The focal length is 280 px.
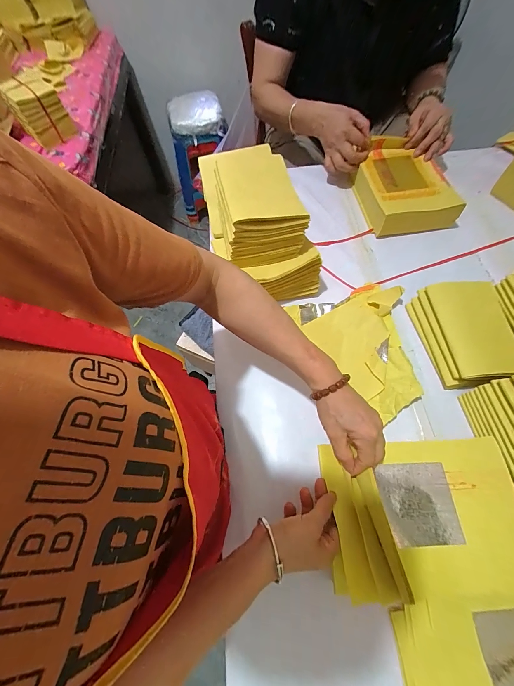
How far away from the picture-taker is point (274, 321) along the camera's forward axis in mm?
325

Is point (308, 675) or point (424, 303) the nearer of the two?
point (308, 675)

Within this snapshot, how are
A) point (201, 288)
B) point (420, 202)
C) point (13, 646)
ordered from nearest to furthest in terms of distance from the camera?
point (13, 646) → point (201, 288) → point (420, 202)

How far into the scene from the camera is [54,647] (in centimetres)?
11.8

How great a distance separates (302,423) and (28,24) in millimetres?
1890

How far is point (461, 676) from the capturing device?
0.995 ft

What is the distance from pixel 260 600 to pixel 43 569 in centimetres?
33.3

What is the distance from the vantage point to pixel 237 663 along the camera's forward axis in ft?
1.05

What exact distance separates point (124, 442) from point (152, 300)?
15.8 centimetres

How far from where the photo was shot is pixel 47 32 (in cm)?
114.6

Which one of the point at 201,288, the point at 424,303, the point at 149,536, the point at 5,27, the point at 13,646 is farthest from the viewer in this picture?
the point at 5,27

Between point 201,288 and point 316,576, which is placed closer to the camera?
point 201,288

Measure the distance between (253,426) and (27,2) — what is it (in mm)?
1883

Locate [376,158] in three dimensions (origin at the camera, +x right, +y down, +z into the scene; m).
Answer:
(0.267, -0.414, 0.622)

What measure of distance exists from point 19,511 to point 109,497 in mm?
37

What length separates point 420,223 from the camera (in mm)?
570

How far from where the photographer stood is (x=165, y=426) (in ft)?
0.58

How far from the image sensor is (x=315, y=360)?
327mm

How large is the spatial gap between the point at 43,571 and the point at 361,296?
51.4cm

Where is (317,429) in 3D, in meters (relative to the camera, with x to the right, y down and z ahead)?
(0.094, 0.133, 0.428)

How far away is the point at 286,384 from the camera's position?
46.0cm

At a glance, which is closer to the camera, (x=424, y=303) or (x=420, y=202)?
(x=424, y=303)

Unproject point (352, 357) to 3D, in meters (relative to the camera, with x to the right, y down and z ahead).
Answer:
(0.158, 0.024, 0.461)
